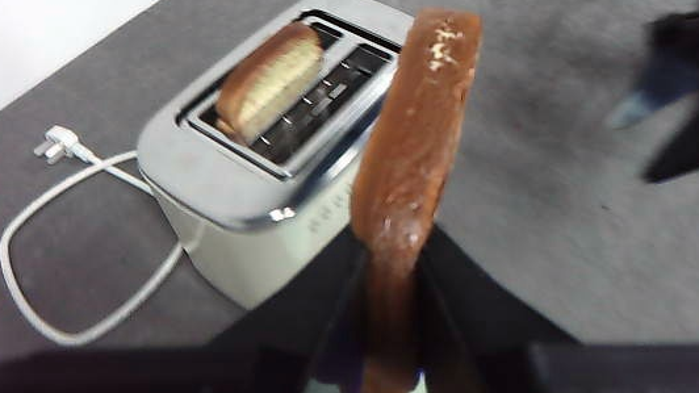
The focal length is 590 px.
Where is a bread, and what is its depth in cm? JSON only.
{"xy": [268, 80], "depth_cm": 45.1}
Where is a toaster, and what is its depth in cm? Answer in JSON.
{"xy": [251, 209], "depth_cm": 40.6}
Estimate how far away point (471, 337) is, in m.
0.08
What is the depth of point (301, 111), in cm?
46.2
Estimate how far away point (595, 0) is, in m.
0.82
